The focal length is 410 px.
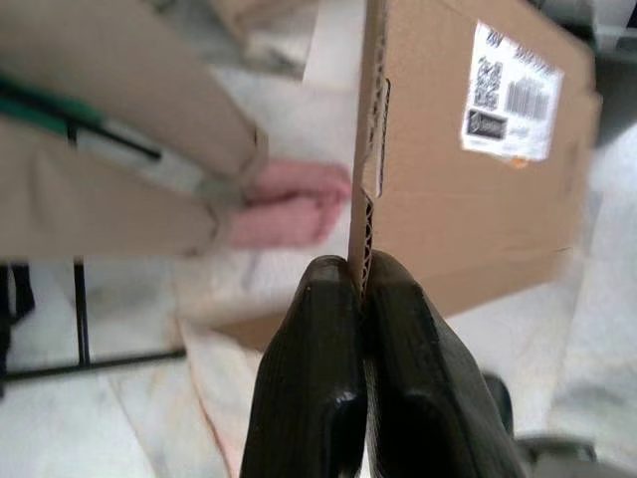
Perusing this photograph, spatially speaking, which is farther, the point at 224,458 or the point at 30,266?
the point at 30,266

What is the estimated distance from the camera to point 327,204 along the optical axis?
74.1 centimetres

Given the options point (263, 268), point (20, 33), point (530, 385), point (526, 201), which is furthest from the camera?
point (263, 268)

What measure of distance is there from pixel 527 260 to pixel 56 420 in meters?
0.980

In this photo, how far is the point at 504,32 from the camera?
0.502 ft

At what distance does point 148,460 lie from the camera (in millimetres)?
761

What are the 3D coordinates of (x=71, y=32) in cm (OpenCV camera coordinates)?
(-22.5, -18.9, 36.6)

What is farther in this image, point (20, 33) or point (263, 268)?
point (263, 268)

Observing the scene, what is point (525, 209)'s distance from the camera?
19.1 cm

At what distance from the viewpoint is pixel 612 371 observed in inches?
23.02

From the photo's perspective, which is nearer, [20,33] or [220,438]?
[20,33]

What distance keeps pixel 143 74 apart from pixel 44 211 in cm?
17.7

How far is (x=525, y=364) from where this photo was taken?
2.026ft

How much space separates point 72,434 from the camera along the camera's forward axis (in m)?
0.822

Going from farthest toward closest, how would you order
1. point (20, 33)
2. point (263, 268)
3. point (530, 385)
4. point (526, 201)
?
point (263, 268) → point (530, 385) → point (20, 33) → point (526, 201)

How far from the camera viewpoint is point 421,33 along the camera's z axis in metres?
0.123

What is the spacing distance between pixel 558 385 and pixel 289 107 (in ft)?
2.302

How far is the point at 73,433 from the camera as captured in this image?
82.1cm

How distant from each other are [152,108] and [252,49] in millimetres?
515

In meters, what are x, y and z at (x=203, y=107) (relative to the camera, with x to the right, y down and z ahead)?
(-0.147, -0.170, 0.515)

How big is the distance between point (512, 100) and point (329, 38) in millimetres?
792

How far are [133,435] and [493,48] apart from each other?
34.87 inches

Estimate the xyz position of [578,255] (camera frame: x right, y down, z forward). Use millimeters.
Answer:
(411, 24, 631)
